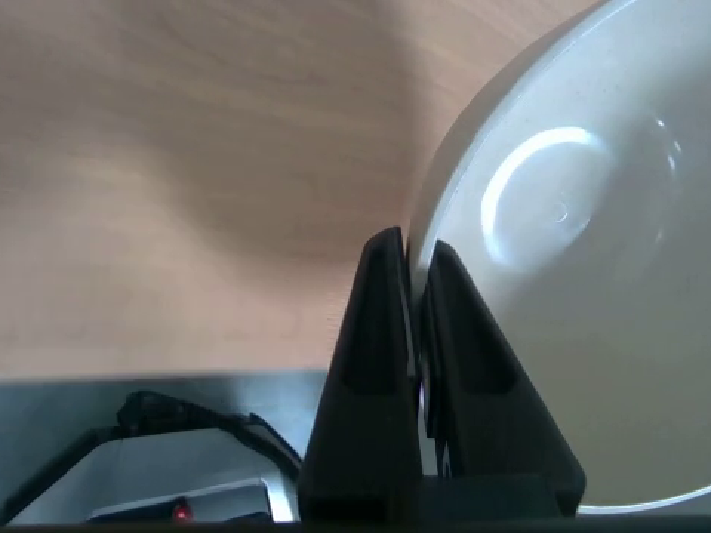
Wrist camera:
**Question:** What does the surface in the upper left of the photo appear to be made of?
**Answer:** It appears to be made of wood or a wood-like laminate.

**Question:** What's the distance to the large cream bowl at (642, 252) from the camera position, in cm? Number only.
**Answer:** 17.5

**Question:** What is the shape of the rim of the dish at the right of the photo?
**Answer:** The visible part of the rim is curved, as if part of a circle.

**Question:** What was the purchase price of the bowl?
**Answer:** The photo cannot show that.

**Question:** What's the camera's distance to pixel (531, 324), in cm? Number only.
**Answer:** 17.3

